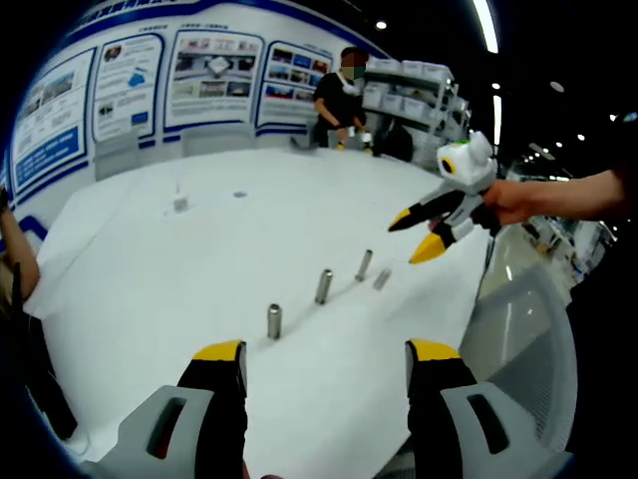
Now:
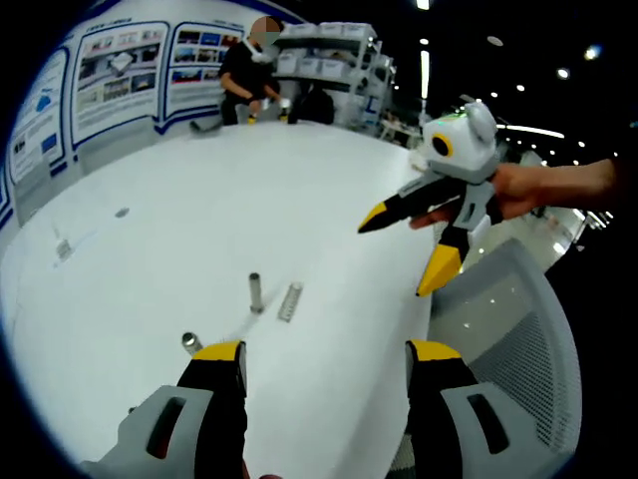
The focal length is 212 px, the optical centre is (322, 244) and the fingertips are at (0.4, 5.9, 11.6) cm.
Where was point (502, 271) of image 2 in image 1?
[526, 288]
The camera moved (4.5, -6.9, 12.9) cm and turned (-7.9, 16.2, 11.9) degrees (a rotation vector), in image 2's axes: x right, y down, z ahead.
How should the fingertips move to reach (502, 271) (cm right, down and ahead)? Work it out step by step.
Same point in image 1: (526, 288)
Lens distortion: too large to triangulate
Depth ≈ 20.8 cm
Right of the camera ≈ 24.5 cm
Down from the camera ≈ 3.7 cm
Offset = (right, down, depth) - fingertips = (24.5, 3.7, 20.8) - (0.4, 5.9, 11.6) = (24.1, -2.2, 9.2) cm
Between the fingers? no
